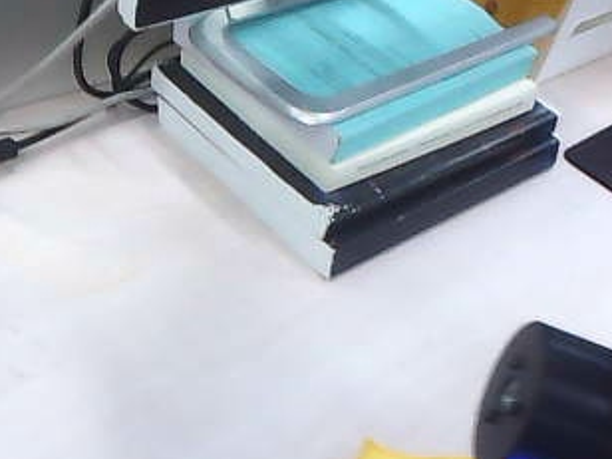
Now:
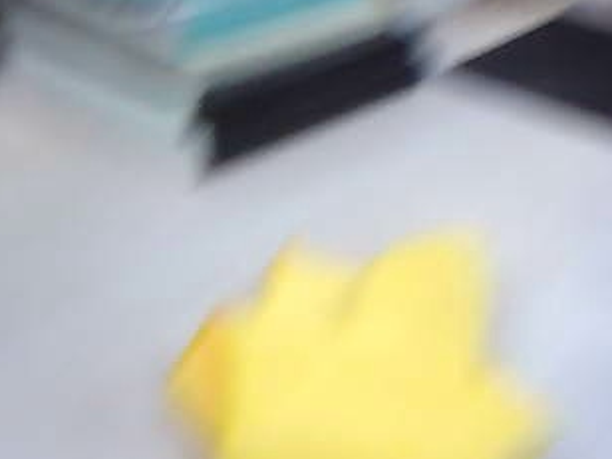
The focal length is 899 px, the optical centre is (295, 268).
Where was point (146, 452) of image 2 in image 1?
out of view
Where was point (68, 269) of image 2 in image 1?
[209, 378]
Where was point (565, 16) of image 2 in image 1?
out of view
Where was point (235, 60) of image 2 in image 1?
[381, 160]
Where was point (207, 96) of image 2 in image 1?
[351, 200]
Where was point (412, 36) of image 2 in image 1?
[551, 123]
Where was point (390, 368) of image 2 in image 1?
out of view
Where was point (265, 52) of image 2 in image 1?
[410, 149]
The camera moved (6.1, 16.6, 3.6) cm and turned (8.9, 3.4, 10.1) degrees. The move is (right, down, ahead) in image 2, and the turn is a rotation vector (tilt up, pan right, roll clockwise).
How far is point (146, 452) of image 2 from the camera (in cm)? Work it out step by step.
Match in image 1: out of view, so can't triangulate
Estimated depth ≈ 39.3 cm
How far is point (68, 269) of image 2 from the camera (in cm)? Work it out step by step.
Match in image 1: (209, 378)
Lens distortion: small
Without the rotation = (209, 378) rotated by (-8.9, -3.4, -10.1) degrees = (185, 543)
Disparity in y = 543 - 269 = 274 px
Pixels from centre = 543 - 268 = 275 px
Depth = (focal length · move down - pixels from centre · move ahead) / disparity = (899 · 16.6 - 275 · 3.6) / 274 = (14923.4 - 990) / 274 = 13933.4 / 274 = 50.9 cm
